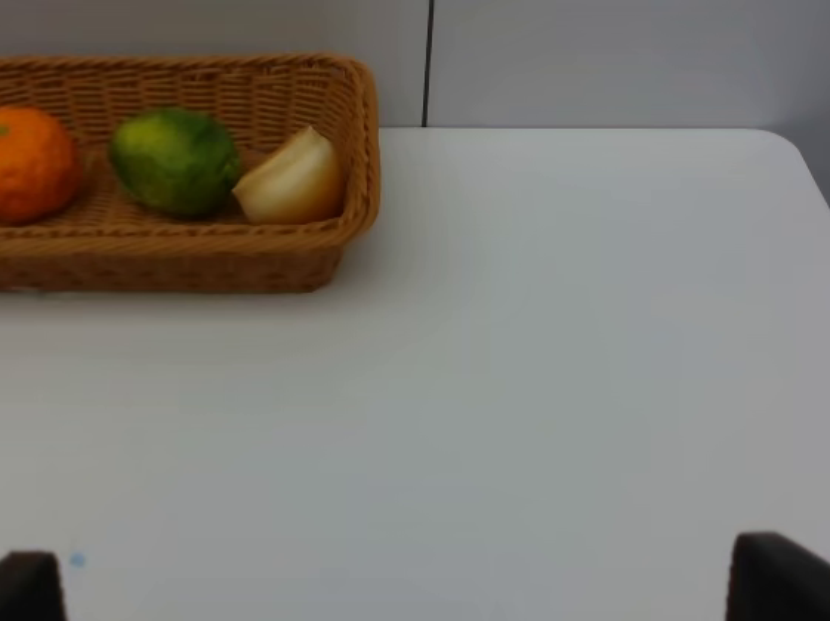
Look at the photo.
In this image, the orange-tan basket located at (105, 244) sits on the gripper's left.
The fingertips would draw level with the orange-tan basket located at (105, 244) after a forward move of 15 in.
